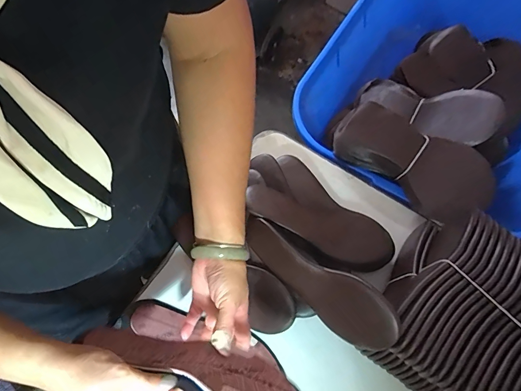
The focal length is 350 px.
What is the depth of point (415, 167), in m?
0.529
